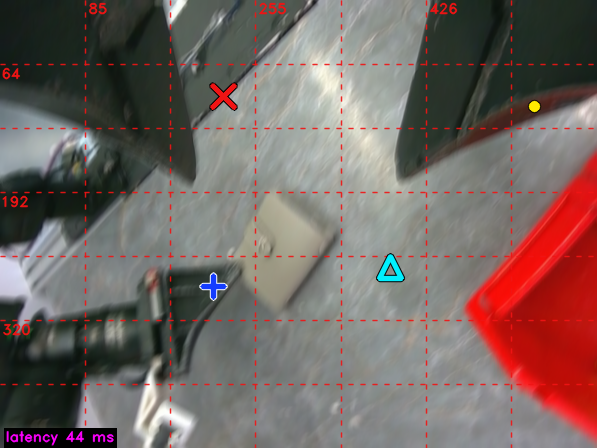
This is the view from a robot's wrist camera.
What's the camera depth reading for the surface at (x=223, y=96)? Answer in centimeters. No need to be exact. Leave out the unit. 41
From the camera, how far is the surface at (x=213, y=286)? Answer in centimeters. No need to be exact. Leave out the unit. 37
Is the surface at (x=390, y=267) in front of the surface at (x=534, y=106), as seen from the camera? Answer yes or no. No
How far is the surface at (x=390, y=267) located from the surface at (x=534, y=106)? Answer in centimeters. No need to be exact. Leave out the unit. 27
